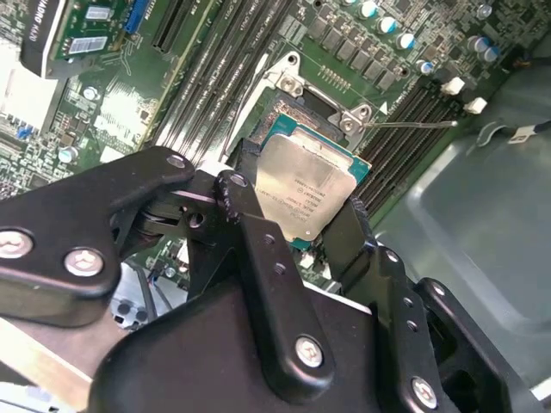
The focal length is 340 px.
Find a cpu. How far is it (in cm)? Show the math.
Position in the image: (305, 188)
Endpoints: (258, 159), (339, 209)
Apparent size = sqrt((339 - 258)^2 + (209 - 159)^2) = 95 px
Real size: about 4.3 cm
Distance = focal length * real size / apparent size = 340 * 4.3 / 95 = 15.4 cm
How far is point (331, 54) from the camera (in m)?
0.202
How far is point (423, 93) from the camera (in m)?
0.212
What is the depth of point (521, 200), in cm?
16.9
